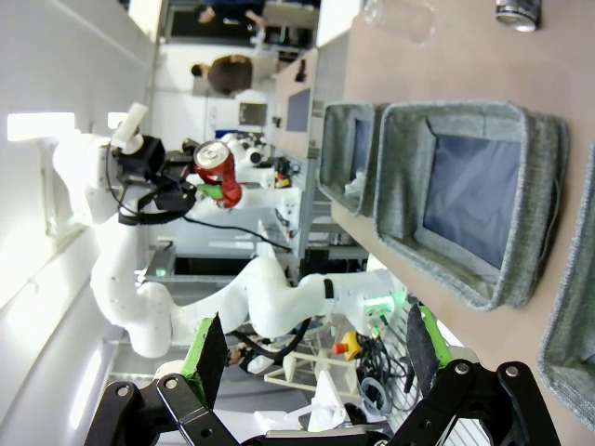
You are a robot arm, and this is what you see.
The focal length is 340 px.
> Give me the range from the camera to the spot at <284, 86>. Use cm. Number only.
227
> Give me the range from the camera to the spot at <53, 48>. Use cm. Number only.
200
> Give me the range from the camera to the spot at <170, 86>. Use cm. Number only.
525
